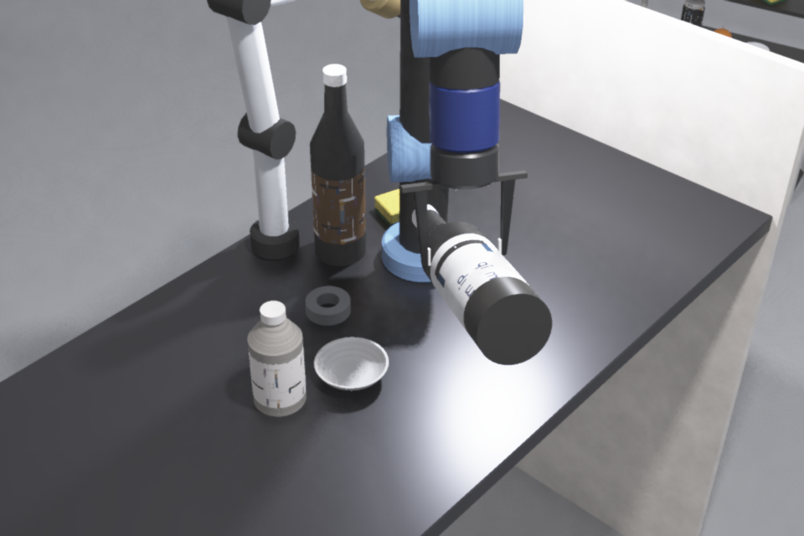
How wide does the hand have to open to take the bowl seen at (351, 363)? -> Around 0.3 ft.
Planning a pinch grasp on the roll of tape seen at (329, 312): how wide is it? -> Around 0.2 ft.
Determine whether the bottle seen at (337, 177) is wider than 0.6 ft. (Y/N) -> N.
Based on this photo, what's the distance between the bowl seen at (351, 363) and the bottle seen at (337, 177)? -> Around 0.9 ft.
